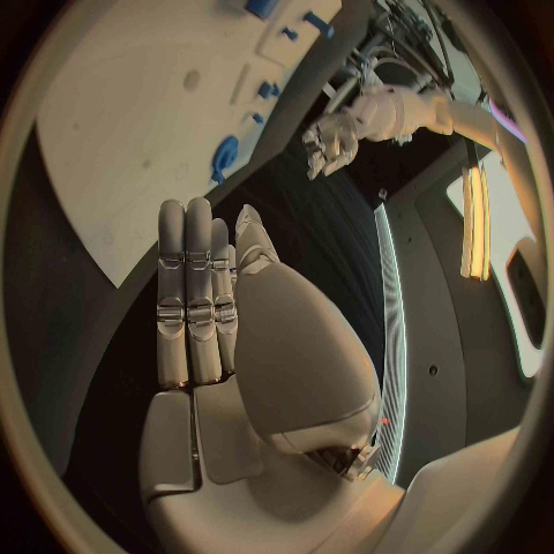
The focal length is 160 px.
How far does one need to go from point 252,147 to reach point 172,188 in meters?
0.26

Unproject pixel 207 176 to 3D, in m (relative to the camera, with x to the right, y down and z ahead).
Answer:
(-0.124, -0.152, 0.256)

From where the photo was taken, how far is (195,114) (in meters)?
0.13

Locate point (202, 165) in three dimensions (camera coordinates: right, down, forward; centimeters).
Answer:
(-11.8, -14.9, 22.1)

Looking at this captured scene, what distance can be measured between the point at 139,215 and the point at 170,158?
7.0cm

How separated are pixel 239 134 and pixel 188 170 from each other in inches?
5.03

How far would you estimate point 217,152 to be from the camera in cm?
22.8

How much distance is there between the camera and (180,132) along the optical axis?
130mm

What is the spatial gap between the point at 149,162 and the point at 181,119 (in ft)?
0.17

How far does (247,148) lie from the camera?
13.22 inches

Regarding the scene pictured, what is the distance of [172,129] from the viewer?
117 mm

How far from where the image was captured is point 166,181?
164 mm

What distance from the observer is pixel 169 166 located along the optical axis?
151 mm

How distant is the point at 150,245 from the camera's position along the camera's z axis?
0.21 m

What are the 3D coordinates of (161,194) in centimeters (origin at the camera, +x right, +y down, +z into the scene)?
(-15.3, -8.9, 16.8)

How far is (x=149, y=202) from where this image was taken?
0.15 m

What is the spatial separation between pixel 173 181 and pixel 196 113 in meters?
0.08

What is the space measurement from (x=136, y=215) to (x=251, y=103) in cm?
22.9
